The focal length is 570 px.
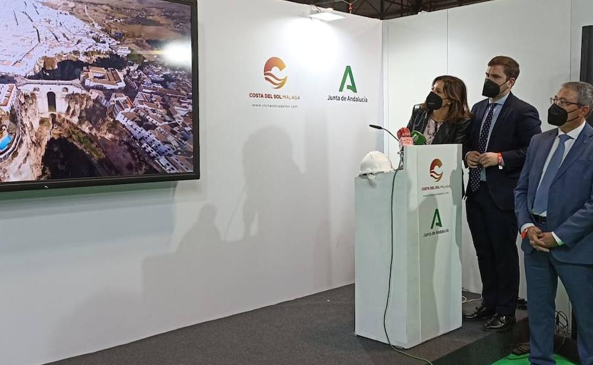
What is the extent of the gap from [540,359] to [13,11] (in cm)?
331

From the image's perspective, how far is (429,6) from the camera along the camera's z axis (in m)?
12.2

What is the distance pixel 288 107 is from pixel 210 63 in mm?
775

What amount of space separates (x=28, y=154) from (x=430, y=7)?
1097 cm

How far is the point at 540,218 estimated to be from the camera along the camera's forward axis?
2.96m

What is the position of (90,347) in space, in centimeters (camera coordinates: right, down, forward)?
(-121, 97, 336)

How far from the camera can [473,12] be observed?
456cm

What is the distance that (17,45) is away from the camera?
2866 millimetres

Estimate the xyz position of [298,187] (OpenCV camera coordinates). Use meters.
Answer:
(0.02, 0.04, 4.48)

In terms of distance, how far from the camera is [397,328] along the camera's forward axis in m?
3.26

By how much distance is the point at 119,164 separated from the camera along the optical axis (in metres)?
3.31

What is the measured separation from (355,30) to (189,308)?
2.74 metres

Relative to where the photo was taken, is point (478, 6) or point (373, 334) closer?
point (373, 334)

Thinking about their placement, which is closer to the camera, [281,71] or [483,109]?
[483,109]

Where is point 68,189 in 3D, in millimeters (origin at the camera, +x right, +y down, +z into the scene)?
(-1290, 42, 3222)

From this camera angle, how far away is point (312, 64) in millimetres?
4541

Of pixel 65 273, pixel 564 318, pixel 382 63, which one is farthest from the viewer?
pixel 382 63

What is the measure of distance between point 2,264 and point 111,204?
66 centimetres

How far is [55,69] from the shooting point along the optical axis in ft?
9.86

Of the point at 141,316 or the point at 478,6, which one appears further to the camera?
the point at 478,6

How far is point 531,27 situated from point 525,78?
1.24 feet

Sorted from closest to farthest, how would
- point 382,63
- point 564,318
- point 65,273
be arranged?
point 65,273 < point 564,318 < point 382,63

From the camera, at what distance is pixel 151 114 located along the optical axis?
11.2ft
